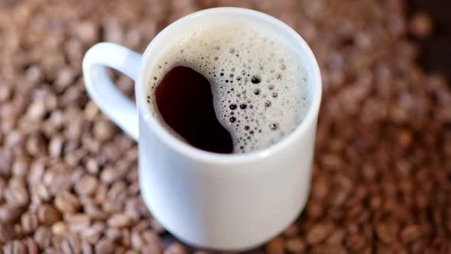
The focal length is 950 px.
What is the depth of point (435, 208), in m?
0.399
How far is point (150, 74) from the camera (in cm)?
34.2
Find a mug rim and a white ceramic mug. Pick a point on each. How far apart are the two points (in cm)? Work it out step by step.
Mug rim: at (214, 155), depth ≈ 31.8 cm
White ceramic mug: at (206, 175), depth ≈ 32.5 cm
Gap in the image plane ≈ 0.8 cm
Depth gap = 32.5 − 31.8 = 0.7 cm
Straight-line distance = √(gap in the image plane² + depth gap²) = √(0.8² + 0.7²) = 1.1 cm
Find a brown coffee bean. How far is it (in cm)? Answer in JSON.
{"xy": [319, 232], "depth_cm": 38.8}
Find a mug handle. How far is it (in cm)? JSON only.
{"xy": [106, 85], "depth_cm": 36.6}
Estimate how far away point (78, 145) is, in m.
0.408
